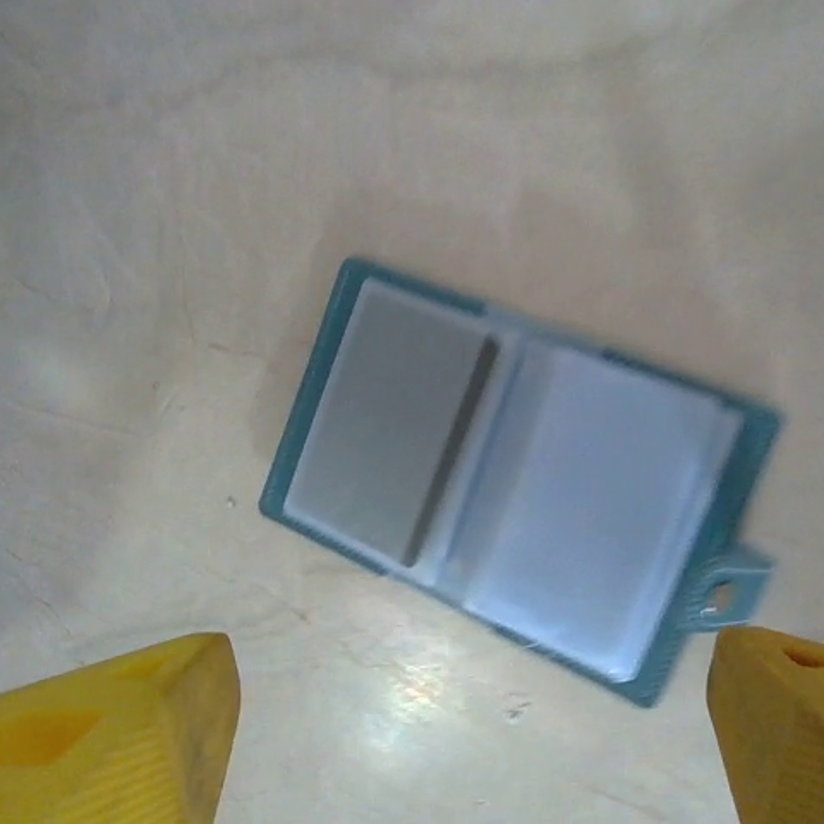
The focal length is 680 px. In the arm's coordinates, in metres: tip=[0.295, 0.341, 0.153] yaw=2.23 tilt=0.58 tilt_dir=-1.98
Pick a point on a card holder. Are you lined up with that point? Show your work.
Card holder: pixel (521, 483)
Where the gripper would land: (590, 538)
Offset right in the picture ≈ -0.022 m
Offset up in the picture ≈ 0.018 m
Picture right, in the arm's axes = (cos(yaw), sin(yaw)) = (cos(2.23), sin(2.23)) = (-0.612, 0.790)
Picture up, in the arm's axes = (-sin(yaw), cos(yaw)) = (-0.790, -0.612)
Move = offset right * picture right + offset up * picture up = -0.022 * (-0.612, 0.790) + 0.018 * (-0.790, -0.612) = (-0.001, -0.028) m
New position = tip + move = (0.295, 0.341) + (-0.001, -0.028) = (0.294, 0.313) m
Length of the move = sqrt((-0.001)^2 + (-0.028)^2) = 0.028 m
Lined up (within 0.02 m)? 0.028 >= 0.02, so no
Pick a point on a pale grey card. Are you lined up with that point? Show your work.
Pale grey card: pixel (392, 421)
Where the gripper would land: (590, 538)
Offset right in the picture ≈ -0.069 m
Offset up in the picture ≈ 0.040 m
Picture right, in the arm's axes = (cos(yaw), sin(yaw)) = (cos(2.23), sin(2.23)) = (-0.612, 0.790)
Picture up, in the arm's axes = (-sin(yaw), cos(yaw)) = (-0.790, -0.612)
Move = offset right * picture right + offset up * picture up = -0.069 * (-0.612, 0.790) + 0.040 * (-0.790, -0.612) = (0.011, -0.079) m
New position = tip + move = (0.295, 0.341) + (0.011, -0.079) = (0.306, 0.262) m
Length of the move = sqrt(0.011^2 + (-0.079)^2) = 0.080 m
Lined up (within 0.02 m)? 0.080 >= 0.02, so no
